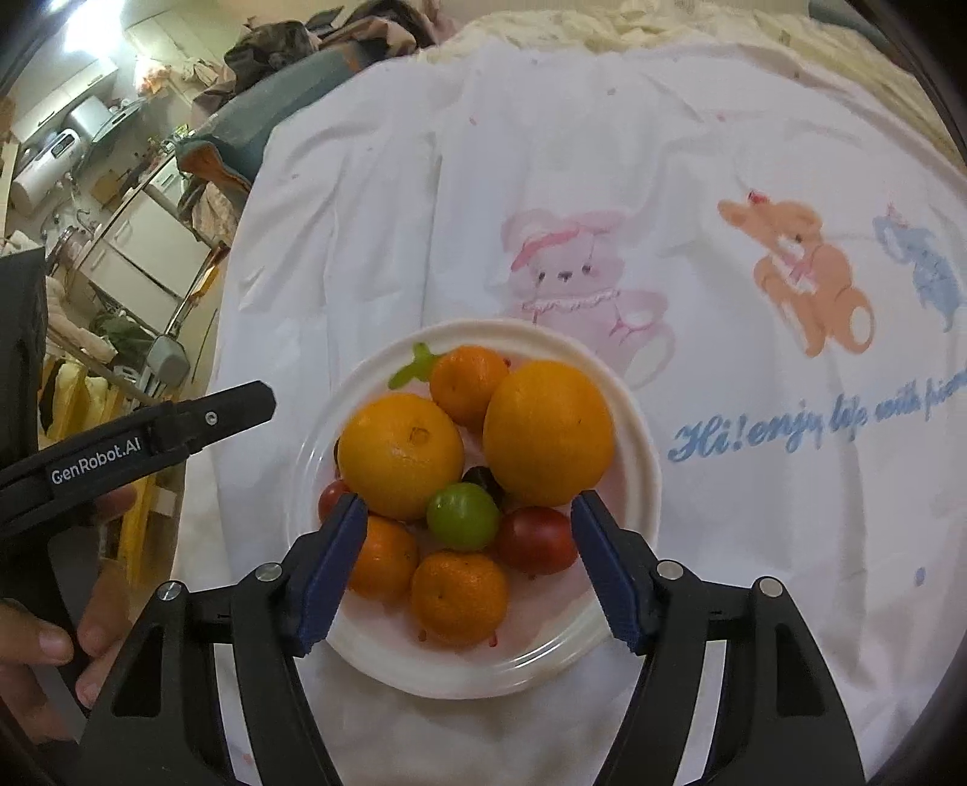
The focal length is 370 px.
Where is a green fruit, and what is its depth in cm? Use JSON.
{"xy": [461, 514], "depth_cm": 15.0}
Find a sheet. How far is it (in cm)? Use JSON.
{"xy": [756, 238], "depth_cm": 17.1}
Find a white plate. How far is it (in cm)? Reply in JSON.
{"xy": [555, 620], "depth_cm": 13.8}
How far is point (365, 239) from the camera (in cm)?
29.9
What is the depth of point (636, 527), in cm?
13.9
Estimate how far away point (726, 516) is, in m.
0.13
